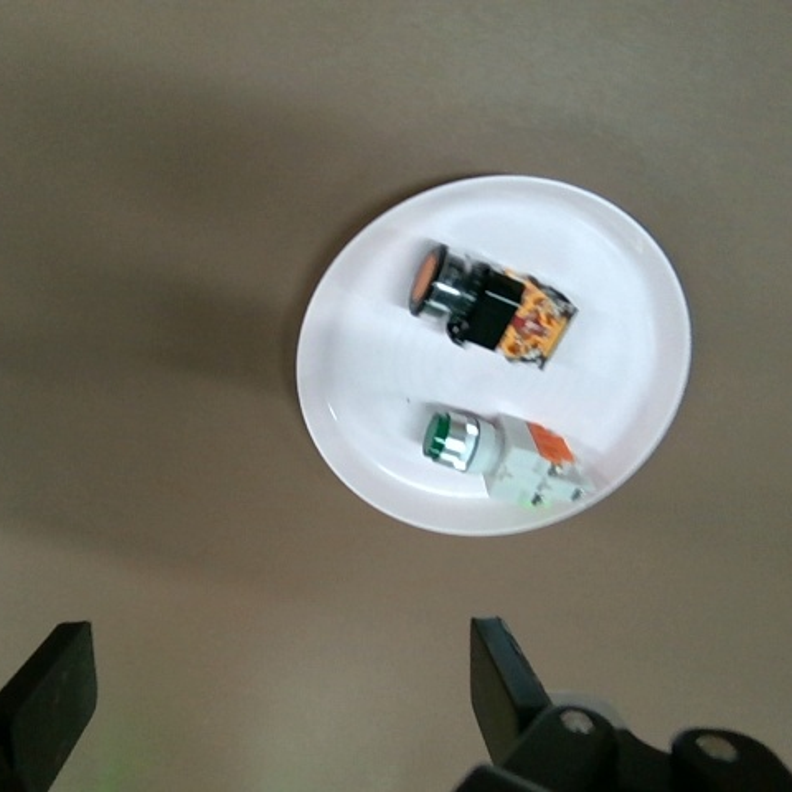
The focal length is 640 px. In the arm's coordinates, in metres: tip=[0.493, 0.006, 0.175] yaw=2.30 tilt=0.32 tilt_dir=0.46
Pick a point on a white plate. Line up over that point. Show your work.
White plate: pixel (377, 363)
Where the gripper would land: (328, 376)
Error right in the image ~ 0.024 m
Error up in the image ~ 0.006 m
Image right, in the arm's axes = (cos(yaw), sin(yaw)) = (cos(2.30), sin(2.30)) = (-0.666, 0.746)
Image up, in the arm's axes = (-sin(yaw), cos(yaw)) = (-0.746, -0.666)
Move = error right * image right + error up * image up = 0.024 * (-0.666, 0.746) + 0.006 * (-0.746, -0.666) = (-0.020, 0.014) m
Goal = tip + move = (0.493, 0.006) + (-0.020, 0.014) = (0.473, 0.020) m
Distance to move = sqrt((-0.020)**2 + 0.014**2) = 0.024 m
Lined up before moving (within 0.02 m)? 0.024 >= 0.02, so no
